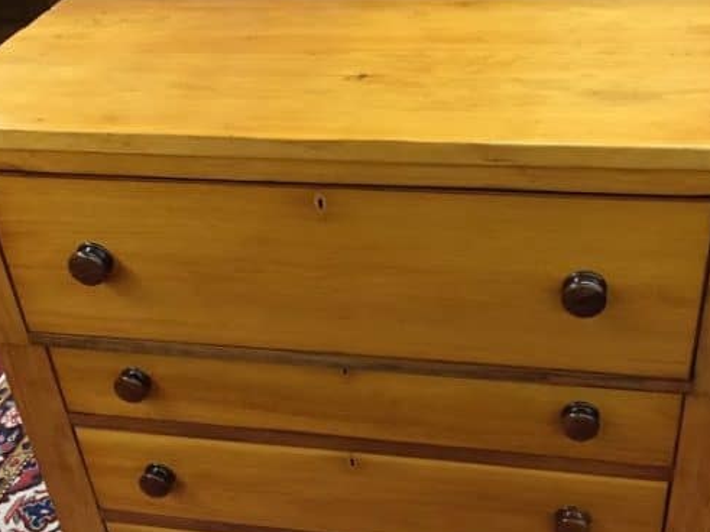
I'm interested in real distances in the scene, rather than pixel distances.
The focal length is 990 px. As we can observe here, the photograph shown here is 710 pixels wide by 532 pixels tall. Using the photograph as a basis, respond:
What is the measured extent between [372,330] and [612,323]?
0.86 ft

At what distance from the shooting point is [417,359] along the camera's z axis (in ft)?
3.69

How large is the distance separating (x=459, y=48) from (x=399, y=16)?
0.47 ft

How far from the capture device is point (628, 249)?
99cm

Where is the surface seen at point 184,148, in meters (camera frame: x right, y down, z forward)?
(-0.17, -0.12, 1.02)

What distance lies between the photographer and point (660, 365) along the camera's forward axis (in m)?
1.07

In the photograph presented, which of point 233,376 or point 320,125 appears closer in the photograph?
point 320,125

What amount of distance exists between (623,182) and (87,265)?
1.92 feet

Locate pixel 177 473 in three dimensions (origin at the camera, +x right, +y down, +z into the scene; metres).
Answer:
(-0.24, 0.28, 1.33)

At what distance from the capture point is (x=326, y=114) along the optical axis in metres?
1.03

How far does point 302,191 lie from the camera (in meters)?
1.04

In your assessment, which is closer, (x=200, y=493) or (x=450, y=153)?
(x=450, y=153)

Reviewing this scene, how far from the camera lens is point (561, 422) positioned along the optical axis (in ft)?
3.72

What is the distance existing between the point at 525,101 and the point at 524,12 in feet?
0.98

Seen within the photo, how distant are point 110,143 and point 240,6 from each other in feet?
1.39

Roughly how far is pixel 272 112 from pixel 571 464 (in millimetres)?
546

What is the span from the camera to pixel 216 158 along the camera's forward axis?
1.03 meters

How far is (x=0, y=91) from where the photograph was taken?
114 cm

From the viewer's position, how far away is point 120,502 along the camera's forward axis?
139 cm

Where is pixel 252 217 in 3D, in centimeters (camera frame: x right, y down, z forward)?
(-11, -5, 106)

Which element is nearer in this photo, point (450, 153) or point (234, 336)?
point (450, 153)
